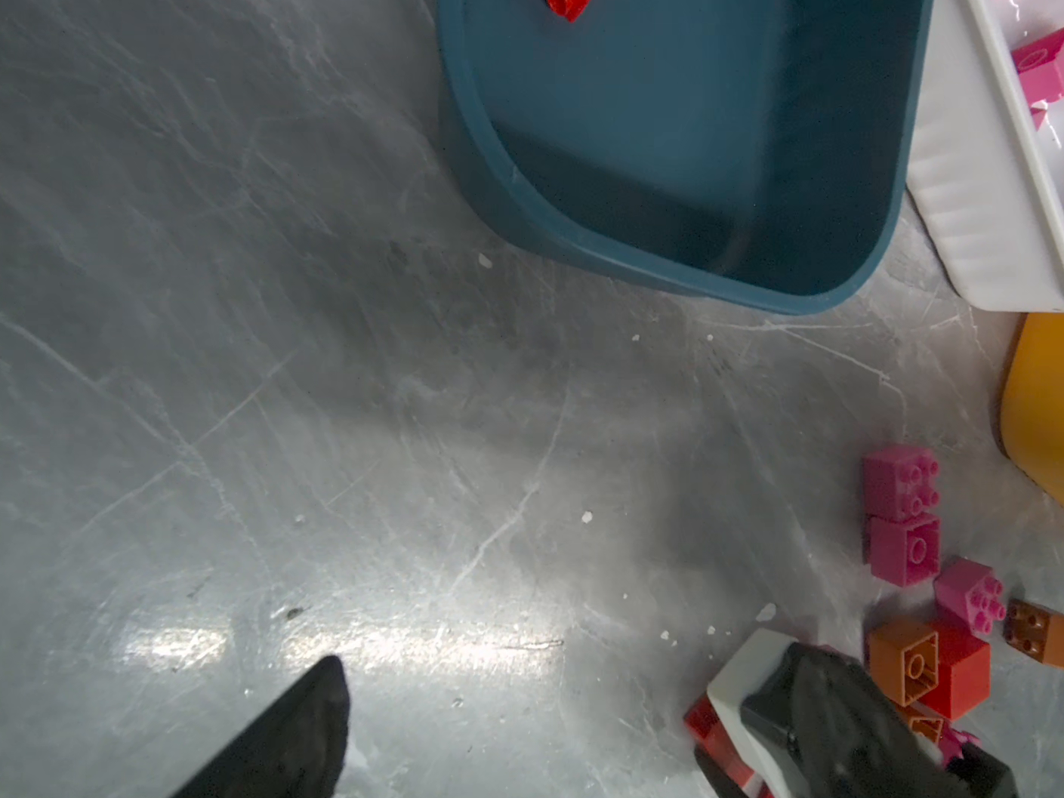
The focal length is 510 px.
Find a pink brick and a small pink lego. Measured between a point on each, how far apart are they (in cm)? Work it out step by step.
Pink brick: at (900, 540), depth: about 26.7 cm
Small pink lego: at (900, 472), depth: about 26.9 cm
Gap in the image plane: about 3.4 cm
Depth gap = 26.9 - 26.7 = 0.2 cm
Distance = sqrt(gap in the image plane^2 + depth gap^2) = sqrt(3.4^2 + 0.2^2) = 3.4 cm
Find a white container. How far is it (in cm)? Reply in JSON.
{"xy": [1051, 211], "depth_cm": 22.5}
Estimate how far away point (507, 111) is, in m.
0.182
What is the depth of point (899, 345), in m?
0.290
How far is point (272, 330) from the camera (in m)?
0.158
